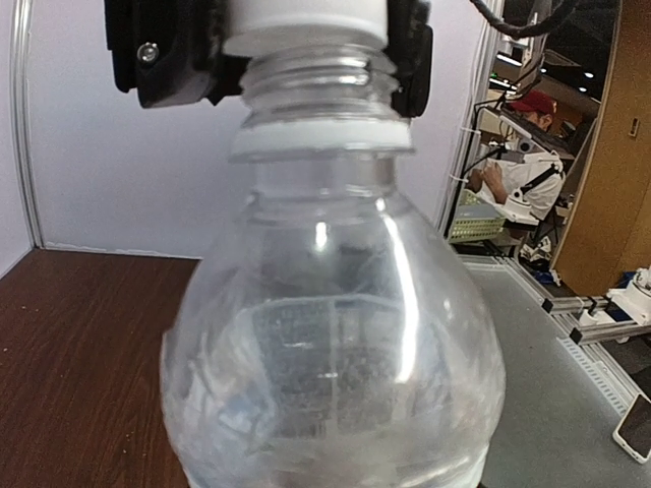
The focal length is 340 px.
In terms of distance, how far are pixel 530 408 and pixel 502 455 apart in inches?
4.41

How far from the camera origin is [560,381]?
0.48m

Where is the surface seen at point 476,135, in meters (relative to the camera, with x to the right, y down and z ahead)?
(0.312, -0.259, 0.674)

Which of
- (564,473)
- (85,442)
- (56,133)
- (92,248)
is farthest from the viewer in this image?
(92,248)

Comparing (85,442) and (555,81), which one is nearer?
(85,442)

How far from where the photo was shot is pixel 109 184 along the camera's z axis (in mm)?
628

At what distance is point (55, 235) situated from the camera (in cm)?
65.5

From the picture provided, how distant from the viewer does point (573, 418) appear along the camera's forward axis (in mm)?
403

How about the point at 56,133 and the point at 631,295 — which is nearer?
the point at 56,133

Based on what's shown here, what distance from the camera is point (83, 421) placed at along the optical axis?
1.002 feet

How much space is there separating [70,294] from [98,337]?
0.15m

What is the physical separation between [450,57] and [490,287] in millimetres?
525

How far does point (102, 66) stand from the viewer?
1.680ft

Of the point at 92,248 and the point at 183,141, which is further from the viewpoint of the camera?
the point at 92,248

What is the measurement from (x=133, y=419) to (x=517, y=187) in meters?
1.46

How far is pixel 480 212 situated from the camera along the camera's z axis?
3.321 feet

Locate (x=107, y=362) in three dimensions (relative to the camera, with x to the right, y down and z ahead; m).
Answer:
(-0.322, 0.154, 0.396)

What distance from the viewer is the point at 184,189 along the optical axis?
66.1 cm

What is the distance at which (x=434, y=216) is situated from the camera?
78.1 centimetres

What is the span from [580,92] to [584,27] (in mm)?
796

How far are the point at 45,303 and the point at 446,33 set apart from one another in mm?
939

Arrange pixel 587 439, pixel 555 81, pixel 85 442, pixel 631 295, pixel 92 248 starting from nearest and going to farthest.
pixel 85 442
pixel 587 439
pixel 92 248
pixel 631 295
pixel 555 81

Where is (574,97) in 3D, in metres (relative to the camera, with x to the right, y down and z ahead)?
(2.782, -1.819, 2.999)
